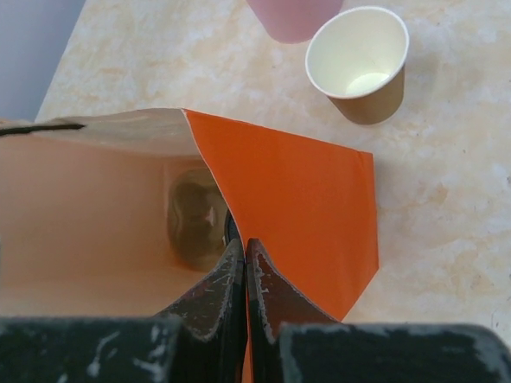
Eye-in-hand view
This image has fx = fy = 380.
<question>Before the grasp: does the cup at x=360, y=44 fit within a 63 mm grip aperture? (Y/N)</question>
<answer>N</answer>
